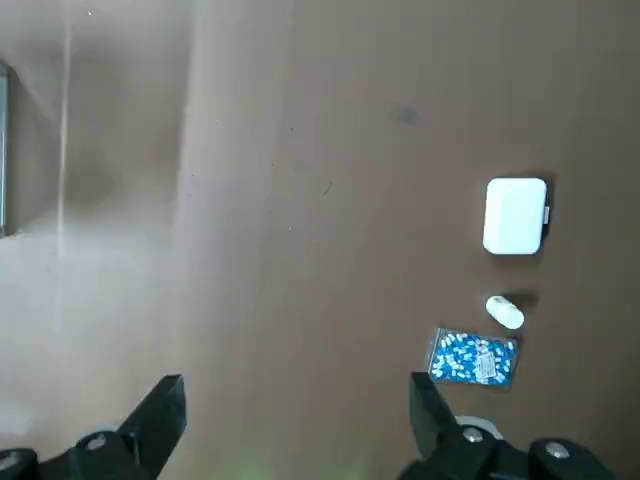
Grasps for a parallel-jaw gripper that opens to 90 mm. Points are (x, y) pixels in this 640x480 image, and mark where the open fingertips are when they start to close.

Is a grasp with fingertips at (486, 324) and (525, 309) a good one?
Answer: Yes

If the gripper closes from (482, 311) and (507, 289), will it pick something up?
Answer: No

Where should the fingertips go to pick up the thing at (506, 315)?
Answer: [[492, 324], [516, 298]]

